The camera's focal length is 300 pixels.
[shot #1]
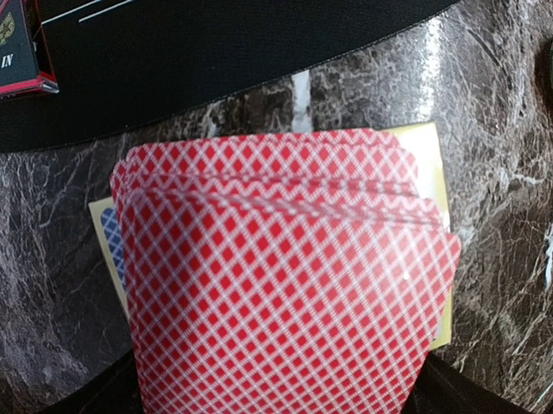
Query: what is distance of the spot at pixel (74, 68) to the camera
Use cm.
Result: 8 centimetres.
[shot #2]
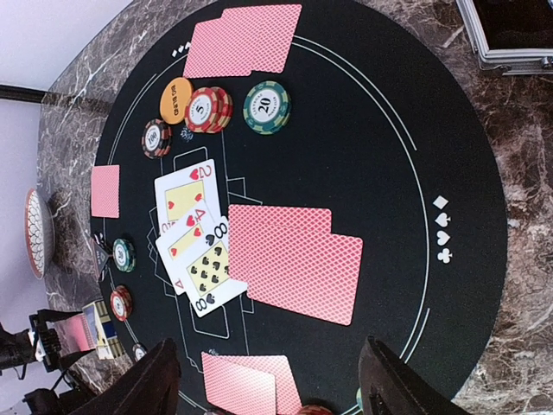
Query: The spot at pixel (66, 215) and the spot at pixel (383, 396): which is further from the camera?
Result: The spot at pixel (66, 215).
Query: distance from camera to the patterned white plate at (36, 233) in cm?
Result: 57 centimetres.
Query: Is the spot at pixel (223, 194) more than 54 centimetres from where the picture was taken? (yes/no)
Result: No.
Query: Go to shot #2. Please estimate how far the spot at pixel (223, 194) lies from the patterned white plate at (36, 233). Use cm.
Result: 62 centimetres.
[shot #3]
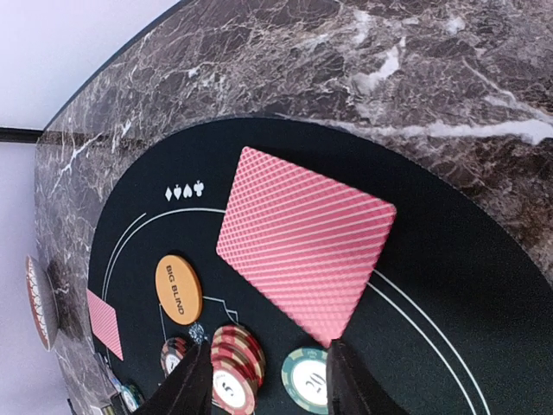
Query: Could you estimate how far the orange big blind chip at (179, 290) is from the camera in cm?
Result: 19 centimetres.
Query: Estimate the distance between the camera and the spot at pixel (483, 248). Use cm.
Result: 9 centimetres.
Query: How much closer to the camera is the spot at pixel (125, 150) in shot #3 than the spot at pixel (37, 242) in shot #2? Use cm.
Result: 33 centimetres.
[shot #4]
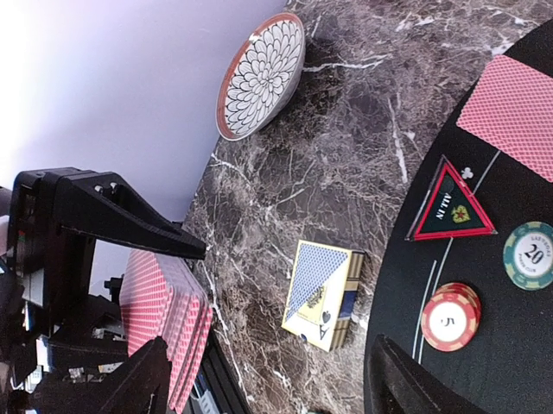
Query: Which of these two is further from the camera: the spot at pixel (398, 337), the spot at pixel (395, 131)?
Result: The spot at pixel (395, 131).
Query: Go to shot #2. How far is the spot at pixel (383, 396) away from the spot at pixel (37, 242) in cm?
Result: 77 centimetres.
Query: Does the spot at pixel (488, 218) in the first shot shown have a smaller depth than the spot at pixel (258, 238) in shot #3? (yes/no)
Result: Yes.
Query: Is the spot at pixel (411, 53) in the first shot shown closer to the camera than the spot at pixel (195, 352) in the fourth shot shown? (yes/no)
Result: Yes.
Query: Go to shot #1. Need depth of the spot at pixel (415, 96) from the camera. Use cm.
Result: 8 centimetres.
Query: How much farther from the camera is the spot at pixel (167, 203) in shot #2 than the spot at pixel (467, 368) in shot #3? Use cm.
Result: 20 centimetres.
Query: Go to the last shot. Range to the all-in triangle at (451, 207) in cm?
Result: 18 centimetres.
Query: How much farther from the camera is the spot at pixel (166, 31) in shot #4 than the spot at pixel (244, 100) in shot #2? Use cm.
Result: 19 centimetres.
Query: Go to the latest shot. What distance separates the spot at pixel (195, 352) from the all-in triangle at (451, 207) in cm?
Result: 19 centimetres.
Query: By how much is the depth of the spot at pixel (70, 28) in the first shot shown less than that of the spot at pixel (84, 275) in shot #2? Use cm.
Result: 35 centimetres.
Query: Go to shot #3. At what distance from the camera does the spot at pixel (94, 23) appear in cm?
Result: 22 centimetres.
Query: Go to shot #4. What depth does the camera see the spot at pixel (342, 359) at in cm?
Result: 24 centimetres.
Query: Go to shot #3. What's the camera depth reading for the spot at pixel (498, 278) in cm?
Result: 9 centimetres.
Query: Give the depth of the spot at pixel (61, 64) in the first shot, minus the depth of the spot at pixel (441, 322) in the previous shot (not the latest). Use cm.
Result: -2 centimetres.
